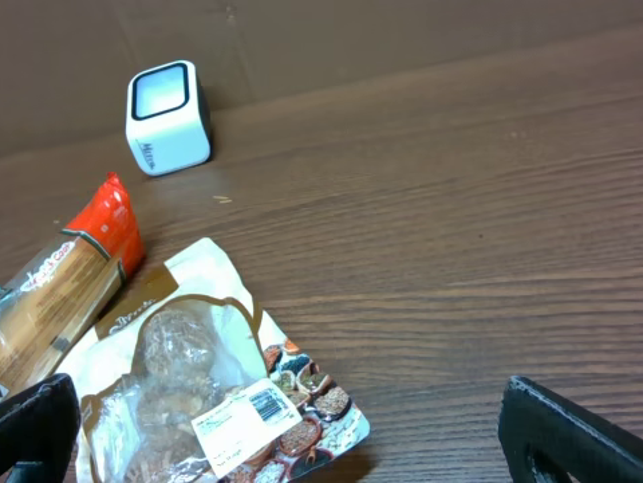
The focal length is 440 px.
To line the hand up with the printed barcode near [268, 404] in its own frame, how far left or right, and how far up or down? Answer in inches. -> left 0.4 in / down 3.9 in
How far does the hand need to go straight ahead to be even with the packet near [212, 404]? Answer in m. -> 0.107 m
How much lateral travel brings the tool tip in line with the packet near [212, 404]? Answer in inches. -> left 1.6 in
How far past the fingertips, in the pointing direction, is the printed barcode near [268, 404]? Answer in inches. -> 3.9 in
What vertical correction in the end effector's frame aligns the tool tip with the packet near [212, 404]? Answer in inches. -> down 4.3 in
